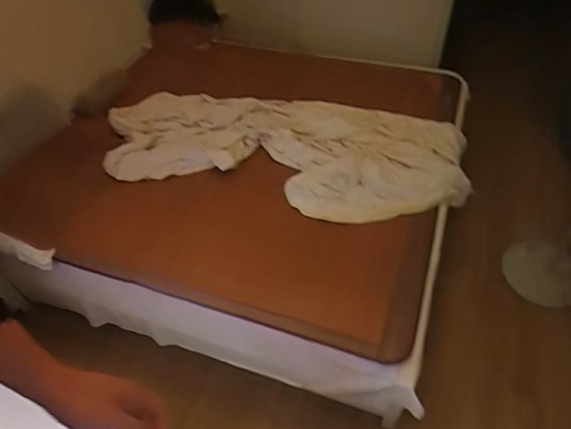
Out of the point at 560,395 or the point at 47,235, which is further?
the point at 47,235

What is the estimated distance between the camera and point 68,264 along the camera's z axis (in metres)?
1.741

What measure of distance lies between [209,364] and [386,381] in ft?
2.536

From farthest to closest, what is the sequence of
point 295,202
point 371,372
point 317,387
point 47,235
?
1. point 47,235
2. point 295,202
3. point 317,387
4. point 371,372

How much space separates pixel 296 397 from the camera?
5.684 ft

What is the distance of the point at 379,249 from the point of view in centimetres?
175.8

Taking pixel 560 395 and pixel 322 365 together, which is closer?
pixel 322 365

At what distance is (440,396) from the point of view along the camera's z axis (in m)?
1.680

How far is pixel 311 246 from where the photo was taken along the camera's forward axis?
185.6cm

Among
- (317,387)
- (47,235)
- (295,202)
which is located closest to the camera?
(317,387)

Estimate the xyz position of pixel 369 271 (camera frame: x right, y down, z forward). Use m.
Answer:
(0.356, 0.242, 1.822)

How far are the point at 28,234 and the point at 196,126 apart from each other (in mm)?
925

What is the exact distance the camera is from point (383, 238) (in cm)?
171.4

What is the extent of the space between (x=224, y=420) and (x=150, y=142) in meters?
1.268

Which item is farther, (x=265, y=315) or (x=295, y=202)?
(x=295, y=202)

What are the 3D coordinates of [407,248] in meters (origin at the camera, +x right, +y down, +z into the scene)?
(0.482, 0.132, 1.705)

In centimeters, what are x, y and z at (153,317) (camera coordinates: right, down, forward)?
(-53.5, 41.7, 174.9)

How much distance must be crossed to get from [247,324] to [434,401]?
79.8cm

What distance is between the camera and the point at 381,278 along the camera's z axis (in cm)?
181.1

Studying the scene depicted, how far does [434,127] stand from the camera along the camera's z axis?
1.979 m

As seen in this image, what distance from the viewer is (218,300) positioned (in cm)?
159.1

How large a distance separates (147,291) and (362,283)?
2.878 feet

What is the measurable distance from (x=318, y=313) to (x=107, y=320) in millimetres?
933
